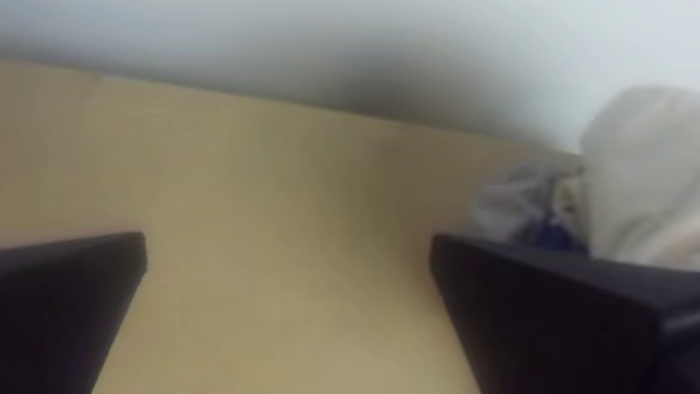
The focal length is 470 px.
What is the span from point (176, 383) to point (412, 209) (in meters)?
0.208

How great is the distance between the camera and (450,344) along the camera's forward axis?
0.279 metres

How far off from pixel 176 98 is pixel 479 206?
0.281 m

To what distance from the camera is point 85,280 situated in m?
0.077

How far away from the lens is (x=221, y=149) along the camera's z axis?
1.193ft

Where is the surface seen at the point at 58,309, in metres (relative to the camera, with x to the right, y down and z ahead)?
(-0.049, 0.021, 0.067)

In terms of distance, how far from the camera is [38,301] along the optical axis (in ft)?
0.201

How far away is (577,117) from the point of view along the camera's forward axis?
1.802ft

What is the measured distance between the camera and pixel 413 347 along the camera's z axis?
0.901 feet

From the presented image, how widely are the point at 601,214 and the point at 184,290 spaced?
0.795 feet

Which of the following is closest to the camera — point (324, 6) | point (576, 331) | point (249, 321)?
point (576, 331)

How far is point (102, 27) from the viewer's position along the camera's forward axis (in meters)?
0.496

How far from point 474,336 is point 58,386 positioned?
81 millimetres

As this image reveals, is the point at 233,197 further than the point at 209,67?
No

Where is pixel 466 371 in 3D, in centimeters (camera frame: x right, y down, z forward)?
(7.3, 10.8, 26.7)

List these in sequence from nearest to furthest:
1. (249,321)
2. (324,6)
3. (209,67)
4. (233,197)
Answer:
(249,321)
(233,197)
(324,6)
(209,67)

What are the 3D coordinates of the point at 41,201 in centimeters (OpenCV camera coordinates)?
(-22.9, 1.1, 29.4)

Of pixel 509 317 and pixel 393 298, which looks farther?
pixel 393 298

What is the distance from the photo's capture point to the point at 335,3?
46.6 cm

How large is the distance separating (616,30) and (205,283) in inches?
19.85

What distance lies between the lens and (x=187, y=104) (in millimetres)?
396

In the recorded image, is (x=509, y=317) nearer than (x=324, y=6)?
Yes

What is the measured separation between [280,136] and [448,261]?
0.298 metres
